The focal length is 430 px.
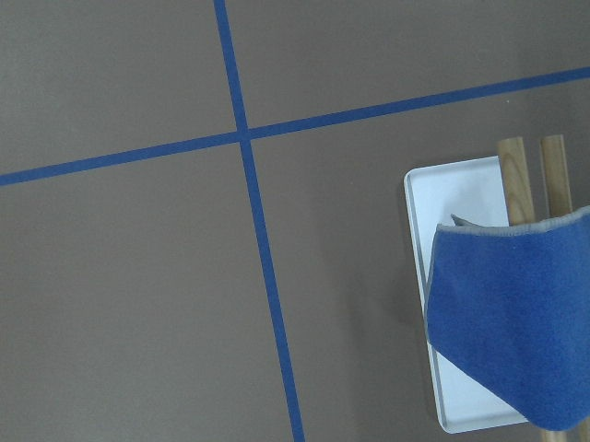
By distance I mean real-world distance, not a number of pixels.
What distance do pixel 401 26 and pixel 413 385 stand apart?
329mm

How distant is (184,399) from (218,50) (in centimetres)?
31.9

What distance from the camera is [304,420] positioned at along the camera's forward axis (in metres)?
0.393

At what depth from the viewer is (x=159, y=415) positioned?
1.282 ft

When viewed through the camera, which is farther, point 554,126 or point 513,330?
point 554,126

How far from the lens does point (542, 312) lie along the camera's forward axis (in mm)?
257

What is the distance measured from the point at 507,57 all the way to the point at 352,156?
16.8 cm

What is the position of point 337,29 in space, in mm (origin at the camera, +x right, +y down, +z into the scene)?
(38, -177, 389)

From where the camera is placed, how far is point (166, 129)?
0.388 metres

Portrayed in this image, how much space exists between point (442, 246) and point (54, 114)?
35.4 centimetres

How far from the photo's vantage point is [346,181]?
391 millimetres

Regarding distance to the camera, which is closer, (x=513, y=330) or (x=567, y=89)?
(x=513, y=330)

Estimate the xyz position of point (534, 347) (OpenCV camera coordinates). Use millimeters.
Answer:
(146, 76, 261)

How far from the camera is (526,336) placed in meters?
0.263

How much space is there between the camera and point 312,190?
390 millimetres

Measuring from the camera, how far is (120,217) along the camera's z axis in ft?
1.275

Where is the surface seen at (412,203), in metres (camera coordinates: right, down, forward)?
(0.106, -0.018, 0.388)

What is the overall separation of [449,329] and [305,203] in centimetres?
16.0

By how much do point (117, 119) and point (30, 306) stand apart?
18.7cm

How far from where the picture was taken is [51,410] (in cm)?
39.0

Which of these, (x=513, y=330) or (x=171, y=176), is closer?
(x=513, y=330)
